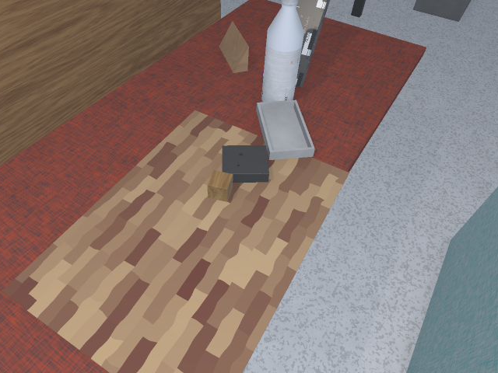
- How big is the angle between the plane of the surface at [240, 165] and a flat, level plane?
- 1 degree
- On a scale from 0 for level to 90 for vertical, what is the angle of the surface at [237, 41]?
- 60 degrees
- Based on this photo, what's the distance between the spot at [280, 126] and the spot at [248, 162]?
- 5.4 inches
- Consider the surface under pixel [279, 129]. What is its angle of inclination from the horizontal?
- 0 degrees
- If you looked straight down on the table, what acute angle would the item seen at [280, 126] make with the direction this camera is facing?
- 12 degrees
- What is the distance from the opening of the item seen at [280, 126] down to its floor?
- 0.6 inches
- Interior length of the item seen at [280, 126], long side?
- 5.4 inches
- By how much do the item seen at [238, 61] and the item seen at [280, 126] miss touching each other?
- 5.9 inches
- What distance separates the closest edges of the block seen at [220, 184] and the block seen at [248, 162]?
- 0.2 inches
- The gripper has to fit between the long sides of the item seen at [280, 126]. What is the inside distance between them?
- 2.9 inches
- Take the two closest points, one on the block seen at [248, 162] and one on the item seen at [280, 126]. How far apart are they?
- 0.2 inches
